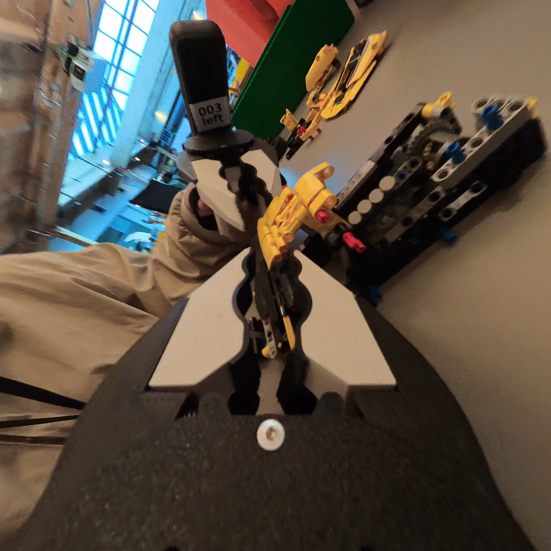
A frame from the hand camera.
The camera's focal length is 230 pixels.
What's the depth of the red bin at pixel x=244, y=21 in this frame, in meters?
0.57 m
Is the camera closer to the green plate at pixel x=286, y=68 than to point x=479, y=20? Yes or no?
no
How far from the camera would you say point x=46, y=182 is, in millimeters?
4324 mm
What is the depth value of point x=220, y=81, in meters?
0.22 m
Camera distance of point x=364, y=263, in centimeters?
14 cm
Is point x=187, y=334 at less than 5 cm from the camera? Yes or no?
no
